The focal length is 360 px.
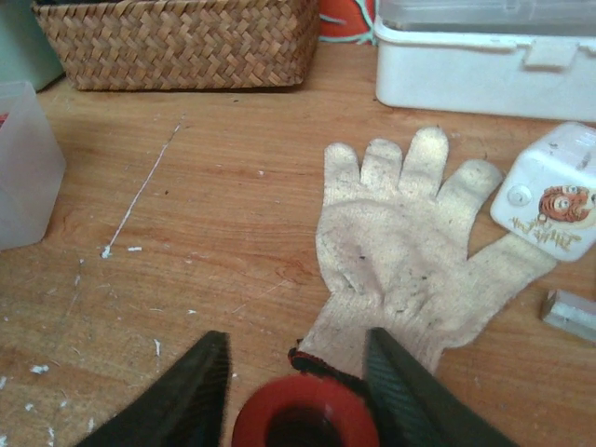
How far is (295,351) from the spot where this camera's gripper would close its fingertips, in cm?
9.5

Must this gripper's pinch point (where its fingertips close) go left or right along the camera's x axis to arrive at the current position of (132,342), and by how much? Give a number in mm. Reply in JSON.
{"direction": "left", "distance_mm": 91}

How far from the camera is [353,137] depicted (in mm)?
319

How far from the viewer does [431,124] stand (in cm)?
32.7

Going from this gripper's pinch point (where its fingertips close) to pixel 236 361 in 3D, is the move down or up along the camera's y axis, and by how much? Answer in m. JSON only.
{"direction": "down", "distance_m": 0.041}

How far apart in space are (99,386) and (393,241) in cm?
18.5

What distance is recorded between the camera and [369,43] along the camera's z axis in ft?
1.586

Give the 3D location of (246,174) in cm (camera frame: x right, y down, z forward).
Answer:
(-3.9, -3.8, 29.2)

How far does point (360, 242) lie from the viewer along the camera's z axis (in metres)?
0.230

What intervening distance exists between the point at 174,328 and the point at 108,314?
43 mm

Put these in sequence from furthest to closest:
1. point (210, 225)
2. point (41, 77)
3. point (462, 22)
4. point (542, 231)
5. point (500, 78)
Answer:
1. point (41, 77)
2. point (500, 78)
3. point (462, 22)
4. point (210, 225)
5. point (542, 231)

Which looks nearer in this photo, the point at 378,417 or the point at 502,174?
the point at 378,417

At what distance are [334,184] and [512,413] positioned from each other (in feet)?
0.558

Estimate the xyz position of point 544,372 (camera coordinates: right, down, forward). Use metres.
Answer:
(0.125, 0.076, 0.180)

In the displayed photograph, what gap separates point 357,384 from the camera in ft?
0.552

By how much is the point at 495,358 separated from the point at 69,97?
456 millimetres

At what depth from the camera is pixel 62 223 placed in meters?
0.264

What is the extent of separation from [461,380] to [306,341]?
79 millimetres

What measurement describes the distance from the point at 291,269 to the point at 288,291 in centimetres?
1.6

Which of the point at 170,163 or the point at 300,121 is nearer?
the point at 170,163

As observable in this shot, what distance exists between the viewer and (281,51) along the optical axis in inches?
12.99

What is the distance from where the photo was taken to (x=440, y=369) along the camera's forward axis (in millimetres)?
183

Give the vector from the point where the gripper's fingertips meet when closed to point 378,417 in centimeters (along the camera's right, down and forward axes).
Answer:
(1.8, 1.2, -1.4)

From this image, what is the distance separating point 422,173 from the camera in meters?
0.273

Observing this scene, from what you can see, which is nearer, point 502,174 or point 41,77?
point 502,174

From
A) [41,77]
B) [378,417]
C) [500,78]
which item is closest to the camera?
[378,417]

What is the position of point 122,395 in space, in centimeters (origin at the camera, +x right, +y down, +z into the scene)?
(-8.7, 8.8, 18.1)
